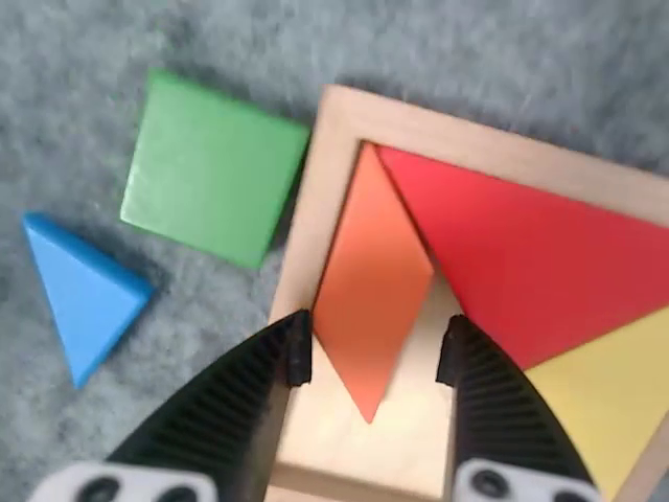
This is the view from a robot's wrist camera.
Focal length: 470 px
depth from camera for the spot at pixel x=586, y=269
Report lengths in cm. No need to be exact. 12 cm
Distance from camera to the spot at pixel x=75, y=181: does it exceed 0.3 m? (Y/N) N
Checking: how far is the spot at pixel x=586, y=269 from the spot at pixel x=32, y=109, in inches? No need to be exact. 5 in
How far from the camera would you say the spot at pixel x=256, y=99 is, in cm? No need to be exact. 11 cm
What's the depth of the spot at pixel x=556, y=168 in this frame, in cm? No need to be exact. 11 cm
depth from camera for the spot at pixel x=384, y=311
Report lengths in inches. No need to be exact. 5 in
